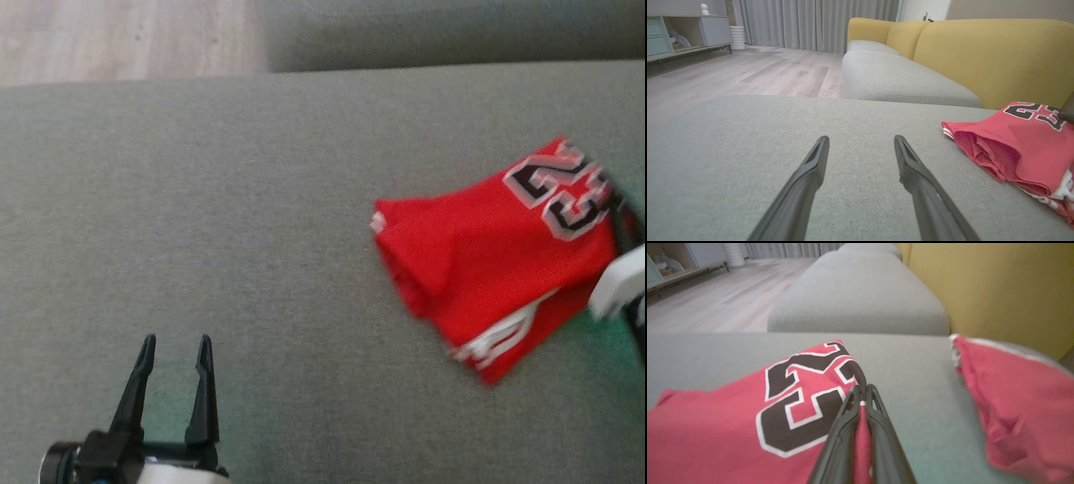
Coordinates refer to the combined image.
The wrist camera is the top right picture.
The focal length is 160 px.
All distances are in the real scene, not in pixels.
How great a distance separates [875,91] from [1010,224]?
20.61 inches

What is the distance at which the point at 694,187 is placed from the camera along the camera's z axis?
165mm

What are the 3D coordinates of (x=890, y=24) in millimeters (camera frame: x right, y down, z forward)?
(466, -1587, 2478)

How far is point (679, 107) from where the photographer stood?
3.263 feet

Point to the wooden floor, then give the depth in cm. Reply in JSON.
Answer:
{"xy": [746, 73], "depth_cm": 167.6}

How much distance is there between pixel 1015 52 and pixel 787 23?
3.699 metres

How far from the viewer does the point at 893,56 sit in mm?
1246

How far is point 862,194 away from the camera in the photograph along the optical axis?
0.585 feet

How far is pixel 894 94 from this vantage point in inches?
24.25

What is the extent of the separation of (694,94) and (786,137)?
1.478m

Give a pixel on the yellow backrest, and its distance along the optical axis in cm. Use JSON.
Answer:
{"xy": [997, 56], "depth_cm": 68.7}

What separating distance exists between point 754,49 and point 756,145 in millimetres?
3459

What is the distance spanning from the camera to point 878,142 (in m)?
0.254

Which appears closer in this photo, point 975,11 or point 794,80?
point 975,11

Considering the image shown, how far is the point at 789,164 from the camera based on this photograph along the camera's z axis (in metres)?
0.202

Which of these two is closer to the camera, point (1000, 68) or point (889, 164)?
point (889, 164)

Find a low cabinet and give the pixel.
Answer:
(680, 34)

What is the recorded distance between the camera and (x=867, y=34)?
8.457 ft

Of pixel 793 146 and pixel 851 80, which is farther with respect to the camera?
pixel 851 80

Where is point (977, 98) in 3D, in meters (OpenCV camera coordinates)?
(0.521, -0.132, 0.713)

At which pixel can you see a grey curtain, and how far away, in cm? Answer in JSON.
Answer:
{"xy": [813, 22], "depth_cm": 317.6}
